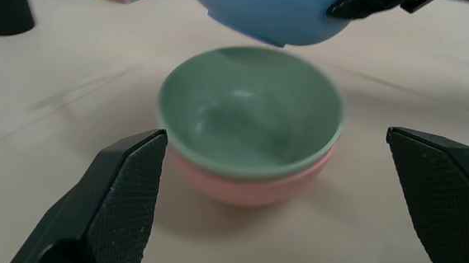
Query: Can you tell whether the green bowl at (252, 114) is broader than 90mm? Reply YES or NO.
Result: YES
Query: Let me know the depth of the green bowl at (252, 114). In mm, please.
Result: 301mm
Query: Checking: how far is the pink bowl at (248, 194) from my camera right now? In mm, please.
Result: 212mm
